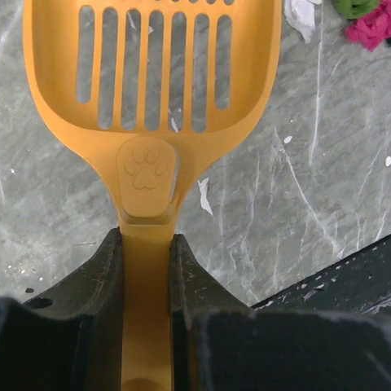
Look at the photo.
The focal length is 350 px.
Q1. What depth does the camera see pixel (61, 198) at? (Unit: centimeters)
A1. Close to 26.4 centimeters.

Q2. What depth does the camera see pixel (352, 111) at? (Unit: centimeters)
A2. Close to 31.4 centimeters.

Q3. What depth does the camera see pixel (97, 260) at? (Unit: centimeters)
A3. Close to 10.4 centimeters.

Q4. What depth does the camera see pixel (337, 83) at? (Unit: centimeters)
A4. Close to 30.3 centimeters.

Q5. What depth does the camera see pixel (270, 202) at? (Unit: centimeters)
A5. Close to 31.4 centimeters.

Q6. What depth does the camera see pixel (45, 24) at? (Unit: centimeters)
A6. Close to 13.7 centimeters.

